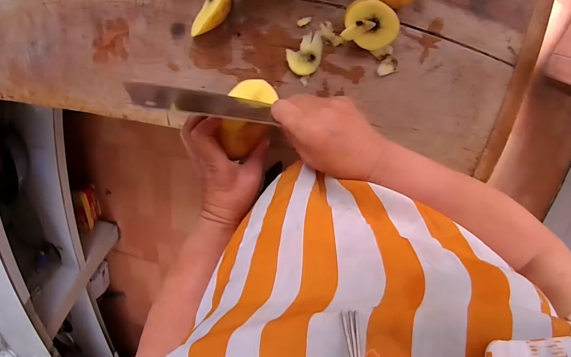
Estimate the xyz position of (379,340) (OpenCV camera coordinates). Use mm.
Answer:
(41, 75, 136)

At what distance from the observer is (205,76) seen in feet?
1.320

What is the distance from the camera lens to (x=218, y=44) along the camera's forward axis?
38.4cm

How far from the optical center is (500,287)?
0.464 feet

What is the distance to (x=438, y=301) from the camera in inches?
5.45

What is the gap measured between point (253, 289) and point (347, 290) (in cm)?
6.1

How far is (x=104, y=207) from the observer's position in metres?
1.388

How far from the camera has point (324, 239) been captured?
0.752 feet

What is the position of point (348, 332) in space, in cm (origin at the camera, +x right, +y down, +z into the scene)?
(2.7, 7.1, 13.9)

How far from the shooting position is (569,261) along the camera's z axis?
0.687ft

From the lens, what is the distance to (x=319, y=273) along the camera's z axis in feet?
0.644

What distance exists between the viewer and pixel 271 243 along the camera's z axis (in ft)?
0.801

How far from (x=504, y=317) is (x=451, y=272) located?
49mm

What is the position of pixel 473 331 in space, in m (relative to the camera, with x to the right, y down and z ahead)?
(0.080, 0.068, 0.118)

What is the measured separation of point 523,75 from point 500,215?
0.244 metres
